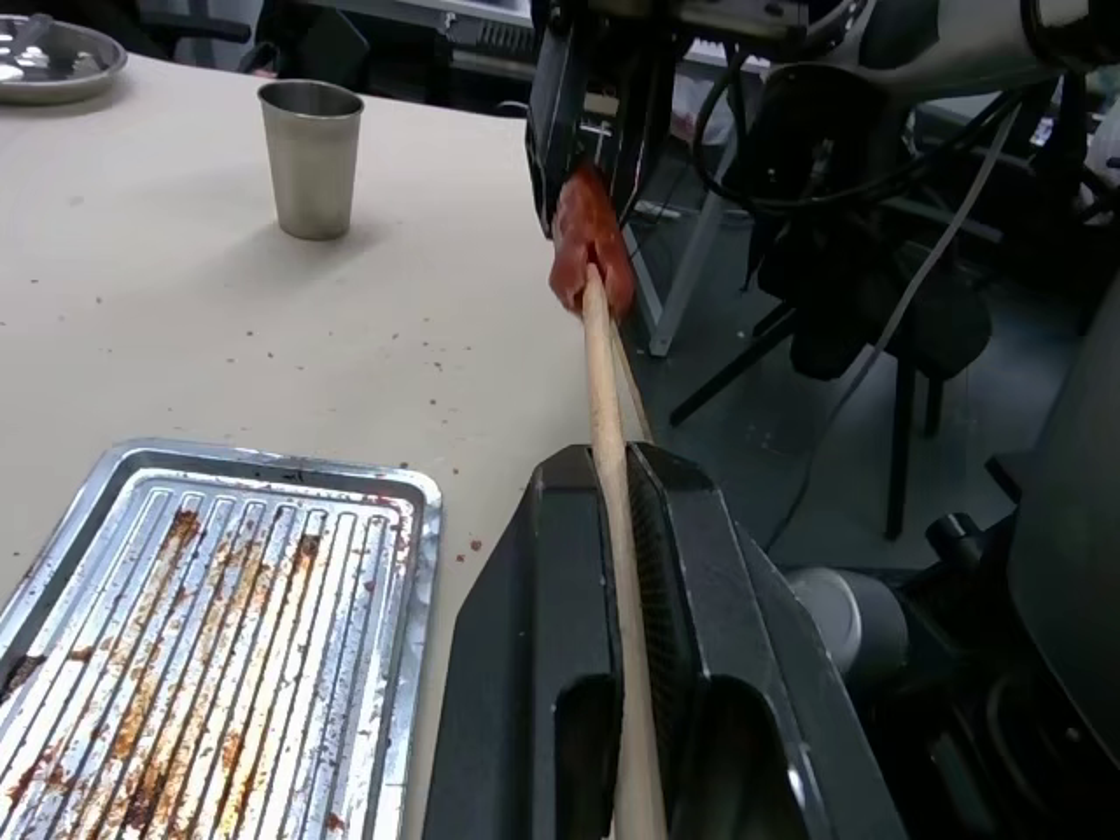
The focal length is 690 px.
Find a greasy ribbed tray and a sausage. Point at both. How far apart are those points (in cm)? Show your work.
Greasy ribbed tray: at (212, 630), depth: about 23.7 cm
Sausage: at (585, 226), depth: about 16.5 cm
Difference in the image plane: about 17.4 cm
Depth difference = 23.7 - 16.5 = 7.2 cm
Distance = sqrt(difference in the image plane^2 + depth difference^2) = sqrt(17.4^2 + 7.2^2) = 18.8 cm
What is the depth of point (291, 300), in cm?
40.2
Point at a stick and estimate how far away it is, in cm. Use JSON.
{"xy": [639, 804], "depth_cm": 6.3}
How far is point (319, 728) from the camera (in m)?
0.220
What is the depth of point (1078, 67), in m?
0.284
